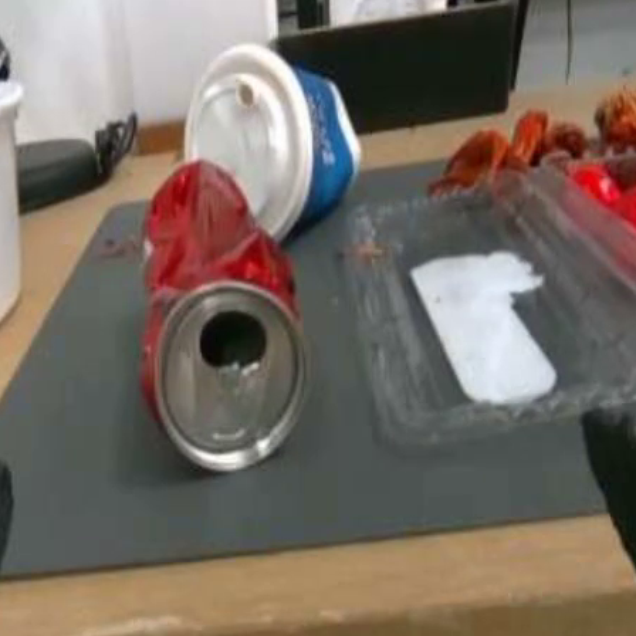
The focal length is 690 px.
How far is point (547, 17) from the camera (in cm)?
251.6
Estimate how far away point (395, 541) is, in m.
0.22
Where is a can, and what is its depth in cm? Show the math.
Pixel: (266, 119)
Opposite edges: (205, 72), (342, 196)
Apparent size = √((342 − 205)² + (196 − 72)²) = 185 px
Real size ≈ 11.3 cm
Depth = focal length × real size ÷ apparent size = 690 × 11.3 ÷ 185 = 42.1 cm
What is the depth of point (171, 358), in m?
0.24
